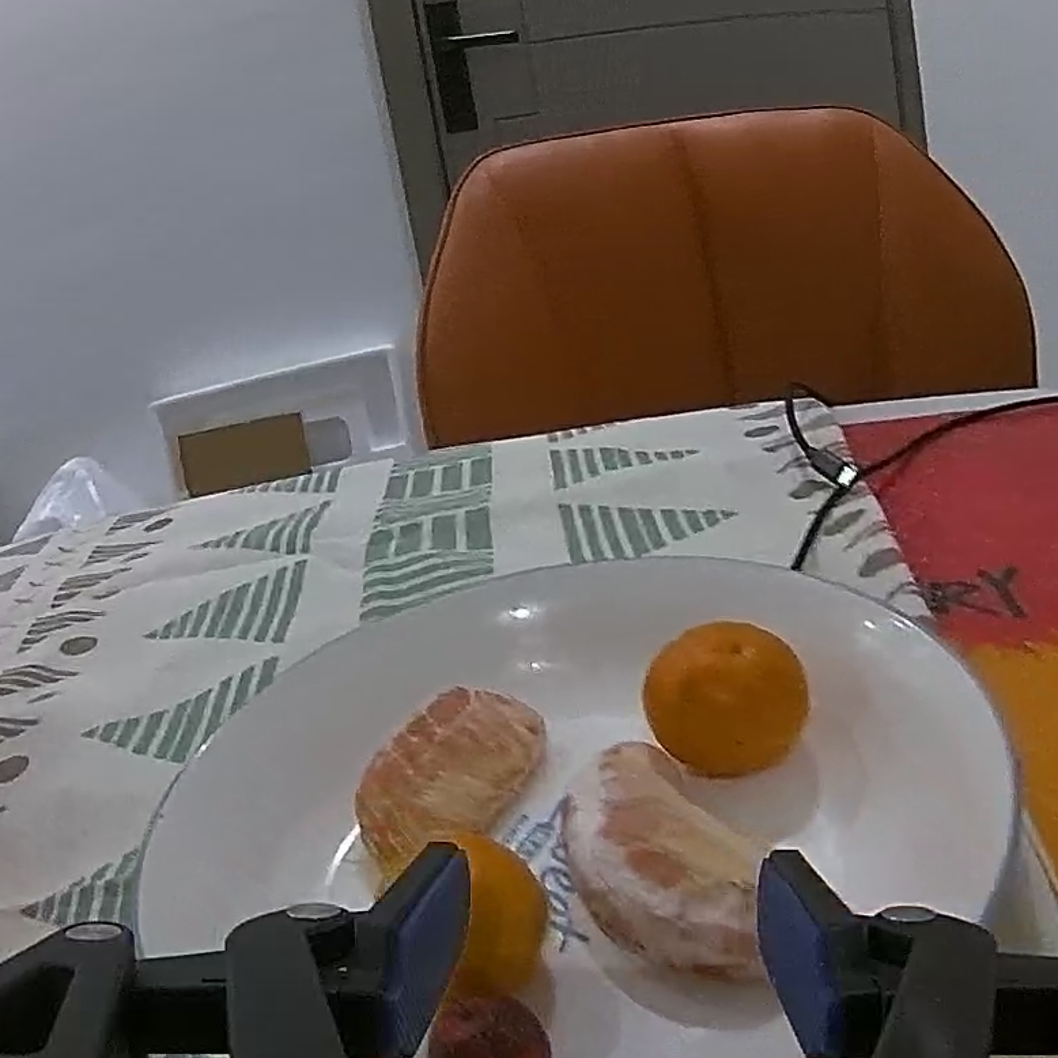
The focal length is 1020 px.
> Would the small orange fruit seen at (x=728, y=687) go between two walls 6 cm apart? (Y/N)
Y.
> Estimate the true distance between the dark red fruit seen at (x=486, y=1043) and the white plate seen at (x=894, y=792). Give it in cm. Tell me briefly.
~11.2 cm
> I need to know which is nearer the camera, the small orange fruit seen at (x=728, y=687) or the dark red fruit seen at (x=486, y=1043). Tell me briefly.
The dark red fruit is the nearer one.
